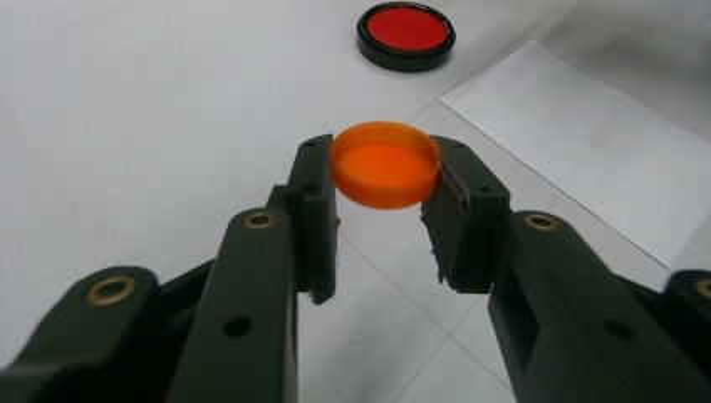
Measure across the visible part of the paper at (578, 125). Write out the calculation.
Actual span ≈ 14.8 cm
Edge pixels: (496, 65), (704, 218)
Span in pixels = √((704 − 496)² + (218 − 65)²) = 258 px
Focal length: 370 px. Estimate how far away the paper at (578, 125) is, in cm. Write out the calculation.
Distance from the camera = focal length × actual span / span in pixels = 370 × 14.8 / 258 = 21.2 cm
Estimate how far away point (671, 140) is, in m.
0.221
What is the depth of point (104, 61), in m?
0.235
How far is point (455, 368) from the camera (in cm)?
14.1
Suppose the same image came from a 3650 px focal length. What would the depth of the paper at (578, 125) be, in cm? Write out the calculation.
Distance from the camera = focal length × actual span / span in pixels = 3650 × 14.8 / 258 = 209.4 cm
